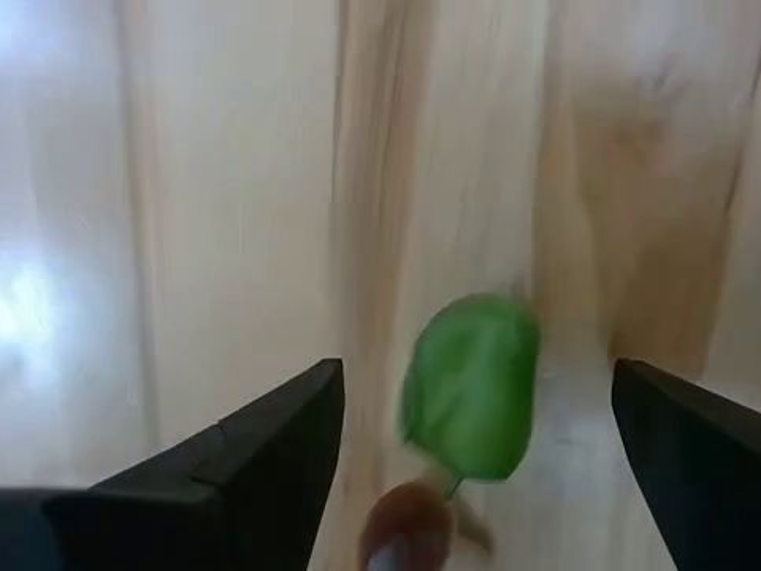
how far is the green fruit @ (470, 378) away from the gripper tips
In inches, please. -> about 0.4 in
